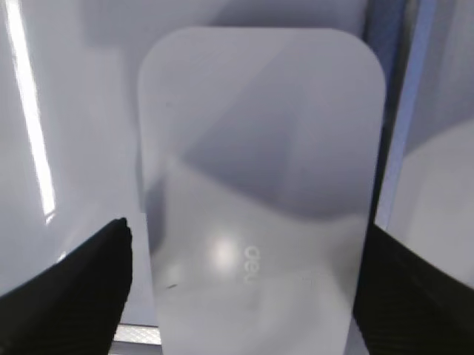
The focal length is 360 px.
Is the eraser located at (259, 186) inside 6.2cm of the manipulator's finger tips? Yes.
